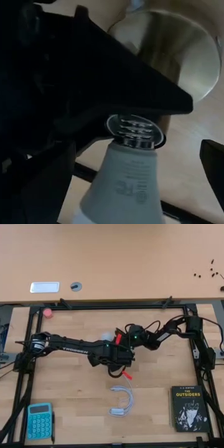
**To center the gripper's aim on the brass-toned socket disc at [184, 43], which vertical direction in the camera picture?**
Move up in the image.

**Should you shift left or right to be lined up with the brass-toned socket disc at [184, 43]?**
That's right.

**Compute the distance along the gripper's forward axis from the finger tips to the brass-toned socket disc at [184, 43].**
Still 6.6 cm.

